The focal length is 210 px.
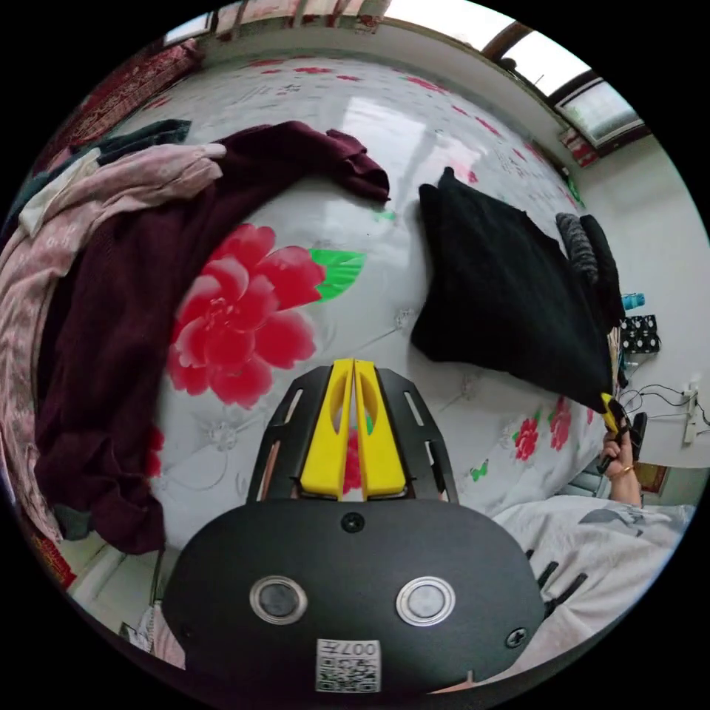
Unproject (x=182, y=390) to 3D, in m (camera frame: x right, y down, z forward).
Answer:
(-0.169, 0.029, 0.155)

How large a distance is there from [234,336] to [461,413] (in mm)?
254

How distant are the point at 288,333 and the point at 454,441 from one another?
21.6cm

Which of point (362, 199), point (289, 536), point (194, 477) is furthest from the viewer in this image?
point (362, 199)

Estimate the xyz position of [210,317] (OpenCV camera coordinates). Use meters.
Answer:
(-0.141, -0.041, 0.166)

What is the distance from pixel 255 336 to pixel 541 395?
42.4 cm

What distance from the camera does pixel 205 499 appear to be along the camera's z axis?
14.9cm

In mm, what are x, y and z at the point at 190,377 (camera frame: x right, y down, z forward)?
(-160, 16, 158)

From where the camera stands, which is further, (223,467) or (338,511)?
(223,467)

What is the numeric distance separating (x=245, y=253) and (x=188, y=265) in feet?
0.193

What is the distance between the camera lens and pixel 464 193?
0.693 ft

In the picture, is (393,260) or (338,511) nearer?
(338,511)

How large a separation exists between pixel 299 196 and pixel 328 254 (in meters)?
0.093

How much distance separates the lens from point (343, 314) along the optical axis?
0.195m

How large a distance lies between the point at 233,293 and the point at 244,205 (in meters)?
0.105

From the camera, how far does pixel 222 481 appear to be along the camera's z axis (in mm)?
157

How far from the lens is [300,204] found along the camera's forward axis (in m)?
0.193

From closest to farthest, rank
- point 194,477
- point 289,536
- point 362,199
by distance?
point 289,536, point 194,477, point 362,199

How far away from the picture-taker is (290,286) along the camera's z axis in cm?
18.5

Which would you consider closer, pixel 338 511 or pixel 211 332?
pixel 338 511

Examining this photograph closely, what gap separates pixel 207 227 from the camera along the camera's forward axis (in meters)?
0.150

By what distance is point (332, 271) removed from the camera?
195mm

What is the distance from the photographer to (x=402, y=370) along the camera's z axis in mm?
205
